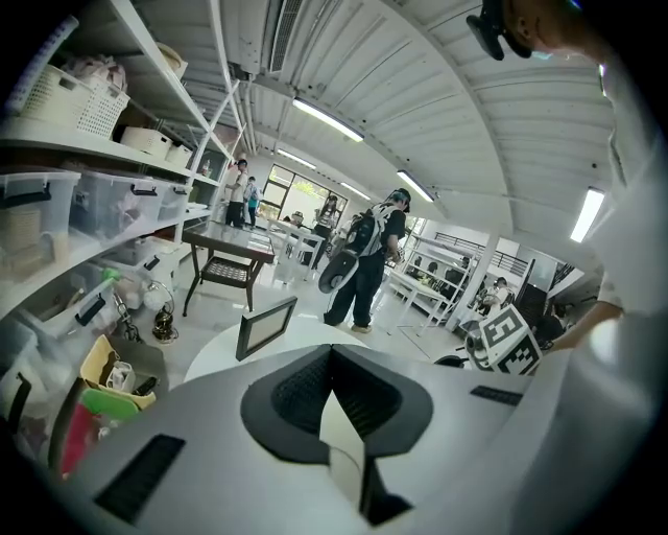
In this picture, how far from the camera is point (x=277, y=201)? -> 468.6 centimeters.
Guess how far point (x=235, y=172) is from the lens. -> 349.2 centimeters.
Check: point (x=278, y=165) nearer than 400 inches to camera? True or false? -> True.
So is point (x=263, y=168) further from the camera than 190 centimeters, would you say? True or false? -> True.
